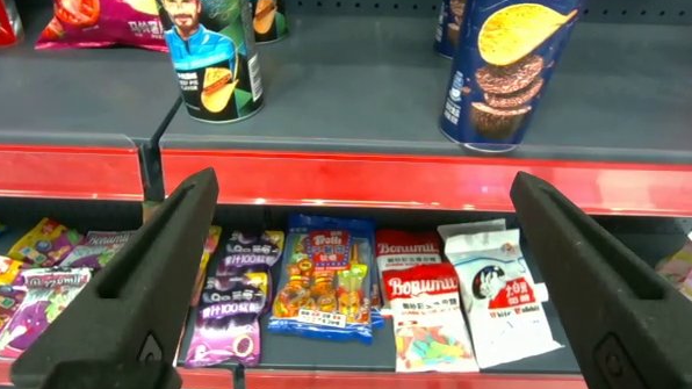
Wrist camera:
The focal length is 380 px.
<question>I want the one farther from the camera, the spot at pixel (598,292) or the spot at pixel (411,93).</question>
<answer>the spot at pixel (411,93)</answer>
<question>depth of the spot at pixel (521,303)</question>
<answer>around 0.617 m</answer>
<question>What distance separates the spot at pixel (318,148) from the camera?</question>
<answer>around 0.277 m</answer>
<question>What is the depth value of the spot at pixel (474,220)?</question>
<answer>around 0.740 m</answer>
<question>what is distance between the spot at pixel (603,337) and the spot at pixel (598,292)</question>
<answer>around 0.009 m</answer>
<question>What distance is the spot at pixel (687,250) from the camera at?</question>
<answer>around 0.633 m</answer>
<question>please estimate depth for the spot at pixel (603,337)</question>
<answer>around 0.082 m</answer>
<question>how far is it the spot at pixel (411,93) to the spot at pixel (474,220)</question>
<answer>around 0.459 m</answer>
